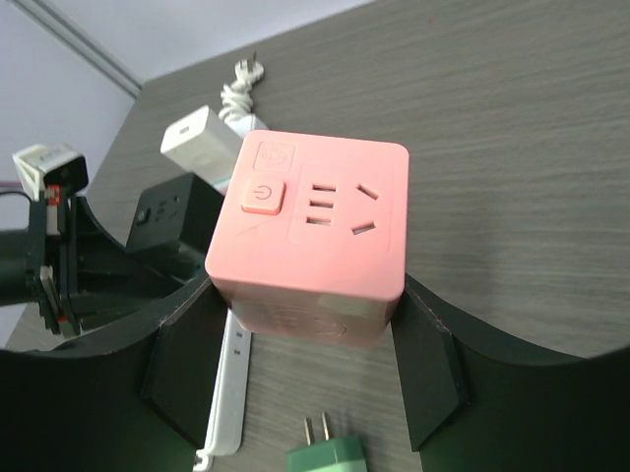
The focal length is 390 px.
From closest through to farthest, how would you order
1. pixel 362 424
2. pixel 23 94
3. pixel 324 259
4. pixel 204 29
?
pixel 324 259 → pixel 362 424 → pixel 204 29 → pixel 23 94

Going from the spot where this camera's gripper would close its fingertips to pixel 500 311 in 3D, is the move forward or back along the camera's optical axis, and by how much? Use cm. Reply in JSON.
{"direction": "forward", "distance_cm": 6.8}

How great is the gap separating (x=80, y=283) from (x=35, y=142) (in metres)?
0.443

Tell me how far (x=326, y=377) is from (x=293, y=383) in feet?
0.085

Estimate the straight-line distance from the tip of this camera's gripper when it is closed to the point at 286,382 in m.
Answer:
0.148

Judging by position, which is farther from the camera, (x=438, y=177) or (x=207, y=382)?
(x=438, y=177)

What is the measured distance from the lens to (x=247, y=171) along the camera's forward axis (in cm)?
12.5

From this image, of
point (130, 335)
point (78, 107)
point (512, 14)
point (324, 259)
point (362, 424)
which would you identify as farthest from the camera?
point (78, 107)

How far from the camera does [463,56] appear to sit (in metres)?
0.313

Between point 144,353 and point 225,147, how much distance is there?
0.891ft

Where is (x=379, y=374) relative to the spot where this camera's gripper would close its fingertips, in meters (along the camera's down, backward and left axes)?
(0.068, -0.089, -0.042)

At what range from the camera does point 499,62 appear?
0.292m

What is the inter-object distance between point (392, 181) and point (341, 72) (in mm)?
306

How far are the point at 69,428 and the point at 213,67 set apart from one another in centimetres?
57.5

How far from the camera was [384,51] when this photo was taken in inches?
14.47

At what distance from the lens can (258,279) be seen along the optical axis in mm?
107

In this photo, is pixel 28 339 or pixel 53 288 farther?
pixel 28 339

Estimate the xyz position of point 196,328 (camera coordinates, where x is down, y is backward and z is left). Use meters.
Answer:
(0.026, -0.107, 0.033)

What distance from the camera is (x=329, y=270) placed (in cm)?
10.7

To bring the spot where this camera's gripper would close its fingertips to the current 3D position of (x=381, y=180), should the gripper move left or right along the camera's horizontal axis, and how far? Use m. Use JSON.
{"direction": "right", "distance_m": 0.023}

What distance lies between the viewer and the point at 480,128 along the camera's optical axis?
276 millimetres

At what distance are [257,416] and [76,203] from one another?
0.717 ft

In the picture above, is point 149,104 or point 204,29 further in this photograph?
point 149,104

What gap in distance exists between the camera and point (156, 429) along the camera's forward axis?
0.269 feet

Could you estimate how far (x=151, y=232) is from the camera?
27.5cm

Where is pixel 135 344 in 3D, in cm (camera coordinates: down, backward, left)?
(2.2, -7.6, 3.6)

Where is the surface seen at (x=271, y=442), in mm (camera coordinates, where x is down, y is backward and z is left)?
(138, -256, 30)
